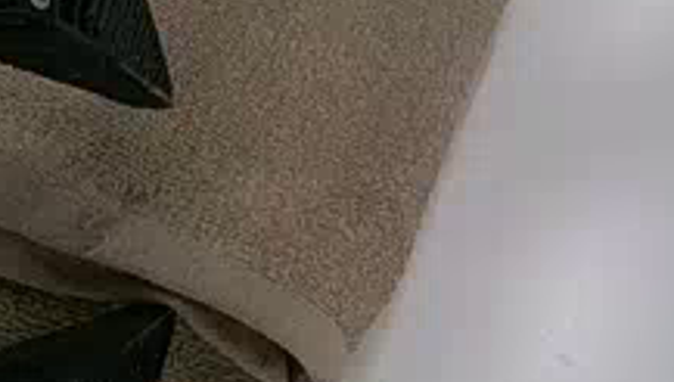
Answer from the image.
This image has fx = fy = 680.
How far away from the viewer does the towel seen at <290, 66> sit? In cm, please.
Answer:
24.5 cm
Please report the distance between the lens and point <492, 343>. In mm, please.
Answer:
257 mm
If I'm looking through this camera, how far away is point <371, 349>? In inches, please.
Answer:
9.3 in
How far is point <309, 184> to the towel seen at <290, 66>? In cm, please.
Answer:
4.6 cm
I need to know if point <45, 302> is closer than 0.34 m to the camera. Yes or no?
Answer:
yes
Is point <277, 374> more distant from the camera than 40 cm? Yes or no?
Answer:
no
